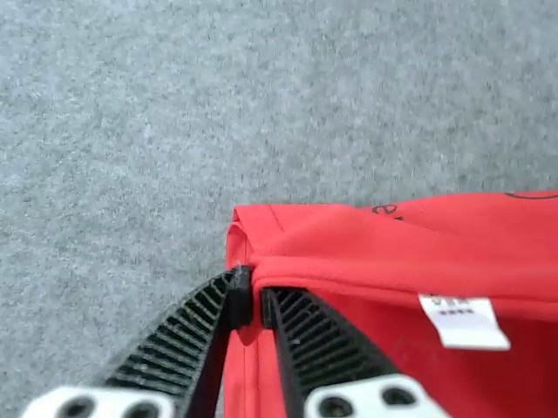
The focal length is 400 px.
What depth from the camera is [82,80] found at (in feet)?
0.86

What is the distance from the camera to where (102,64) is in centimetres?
26.4

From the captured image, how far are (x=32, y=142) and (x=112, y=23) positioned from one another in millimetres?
97

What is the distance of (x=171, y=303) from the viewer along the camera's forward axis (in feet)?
0.72

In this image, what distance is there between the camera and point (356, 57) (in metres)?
0.25

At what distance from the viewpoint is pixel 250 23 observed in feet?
0.86

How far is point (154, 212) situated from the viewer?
0.764 ft

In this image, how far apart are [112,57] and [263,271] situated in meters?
0.21

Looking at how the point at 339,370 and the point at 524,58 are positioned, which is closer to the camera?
the point at 339,370

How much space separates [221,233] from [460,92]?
16.4cm

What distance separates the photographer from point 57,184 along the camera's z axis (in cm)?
24.4

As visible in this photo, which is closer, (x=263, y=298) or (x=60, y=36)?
(x=263, y=298)

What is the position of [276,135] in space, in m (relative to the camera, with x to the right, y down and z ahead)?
(0.005, -0.042, 0.239)

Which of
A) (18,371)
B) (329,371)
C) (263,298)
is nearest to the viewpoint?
(329,371)

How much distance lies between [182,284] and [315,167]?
0.329 ft

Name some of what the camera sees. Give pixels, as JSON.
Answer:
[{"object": "white label", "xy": [461, 320]}]

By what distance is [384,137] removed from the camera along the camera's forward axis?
23.2 centimetres

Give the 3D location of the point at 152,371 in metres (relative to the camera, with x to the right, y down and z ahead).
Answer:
(-0.024, 0.034, 0.082)
